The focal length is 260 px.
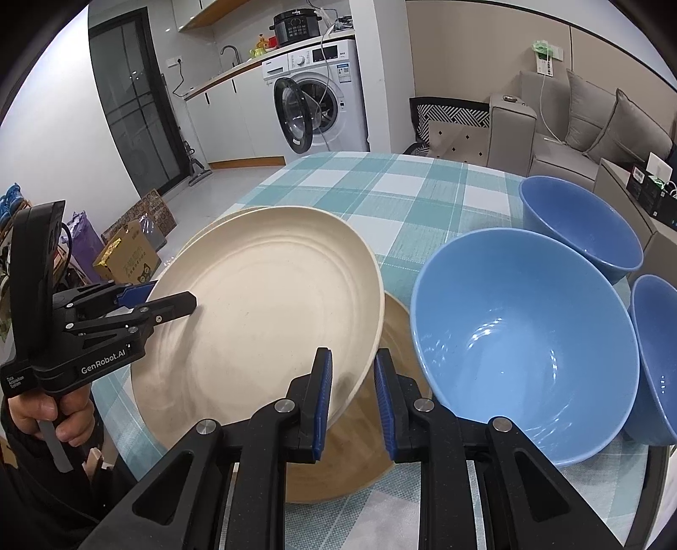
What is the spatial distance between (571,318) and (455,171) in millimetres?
374

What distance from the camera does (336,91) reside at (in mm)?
1062

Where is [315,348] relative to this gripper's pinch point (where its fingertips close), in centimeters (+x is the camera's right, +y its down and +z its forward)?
(-2.2, -0.3, 2.2)

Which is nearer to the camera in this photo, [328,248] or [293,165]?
[328,248]

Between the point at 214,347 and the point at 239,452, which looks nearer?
the point at 239,452

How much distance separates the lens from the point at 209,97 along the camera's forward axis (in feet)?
4.777

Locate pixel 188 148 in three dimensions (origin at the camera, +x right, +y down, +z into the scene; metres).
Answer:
(-1.539, -1.366, 1.823)

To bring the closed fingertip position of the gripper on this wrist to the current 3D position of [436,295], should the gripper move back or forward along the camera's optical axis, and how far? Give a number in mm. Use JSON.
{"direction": "forward", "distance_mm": 30}

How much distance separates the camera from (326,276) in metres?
0.176

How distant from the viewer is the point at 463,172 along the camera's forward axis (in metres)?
0.424

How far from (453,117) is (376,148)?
2.093 feet

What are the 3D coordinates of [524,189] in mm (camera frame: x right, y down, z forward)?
(194, -115, 225)

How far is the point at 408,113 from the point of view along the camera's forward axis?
1327mm

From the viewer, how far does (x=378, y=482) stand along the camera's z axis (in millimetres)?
147

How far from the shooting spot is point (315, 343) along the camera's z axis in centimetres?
15.3

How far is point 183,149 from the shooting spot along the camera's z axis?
5.915ft

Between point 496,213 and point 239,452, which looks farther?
point 496,213

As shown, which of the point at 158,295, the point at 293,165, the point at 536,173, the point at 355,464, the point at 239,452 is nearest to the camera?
the point at 239,452

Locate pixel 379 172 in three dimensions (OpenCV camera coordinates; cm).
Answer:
(5.5, -22.6, 45.1)

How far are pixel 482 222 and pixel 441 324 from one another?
229mm

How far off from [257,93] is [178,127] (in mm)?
1038

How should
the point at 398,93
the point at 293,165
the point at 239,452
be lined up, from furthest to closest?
the point at 398,93
the point at 293,165
the point at 239,452

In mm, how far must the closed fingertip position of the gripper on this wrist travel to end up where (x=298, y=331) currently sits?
49

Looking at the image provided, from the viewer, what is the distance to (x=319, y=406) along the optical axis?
0.264 ft

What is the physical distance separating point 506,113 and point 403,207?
0.767m

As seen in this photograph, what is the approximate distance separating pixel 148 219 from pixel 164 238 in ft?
0.588

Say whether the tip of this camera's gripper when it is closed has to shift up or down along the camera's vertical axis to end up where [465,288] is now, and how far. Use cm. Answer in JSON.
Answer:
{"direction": "up", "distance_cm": 4.0}
